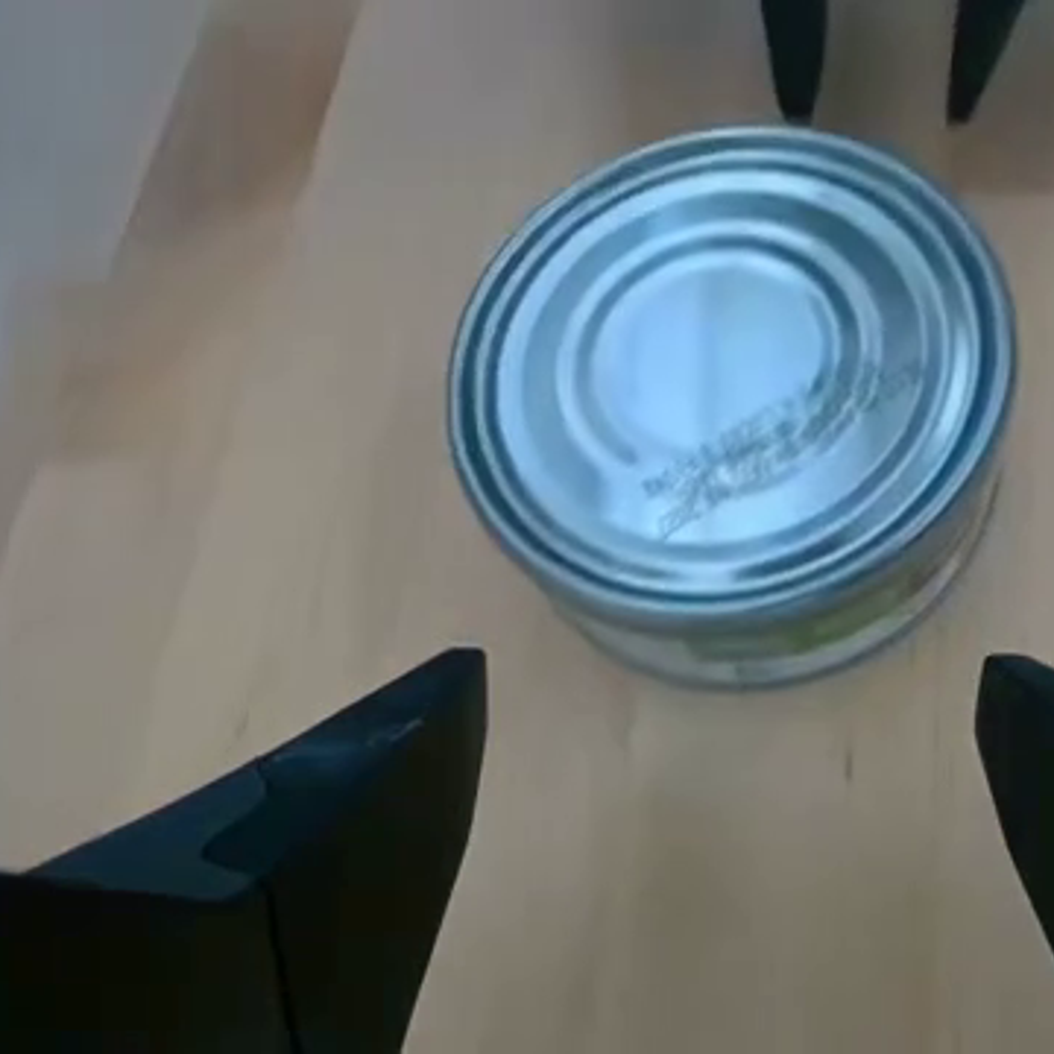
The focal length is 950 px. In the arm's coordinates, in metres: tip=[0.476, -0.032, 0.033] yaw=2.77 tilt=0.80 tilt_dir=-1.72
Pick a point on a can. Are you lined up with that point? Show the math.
Can: at (730, 382)
Going straight down, the gripper lands at: (752, 768)
Error right in the picture ≈ 0.004 m
Error up in the picture ≈ 0.045 m
Picture right, in the arm's axes = (cos(yaw), sin(yaw)) = (cos(2.77), sin(2.77)) = (-0.932, 0.363)
Picture up, in the arm's axes = (-sin(yaw), cos(yaw)) = (-0.363, -0.932)
Move = error right * picture right + error up * picture up = 0.004 * (-0.932, 0.363) + 0.045 * (-0.363, -0.932) = (-0.020, -0.040) m
Goal = tip + move = (0.476, -0.032) + (-0.020, -0.040) = (0.456, -0.072) m
Distance to move = sqrt((-0.020)^2 + (-0.040)^2) = 0.045 m
Lined up (within 0.02 m)? 0.045 >= 0.02, so no
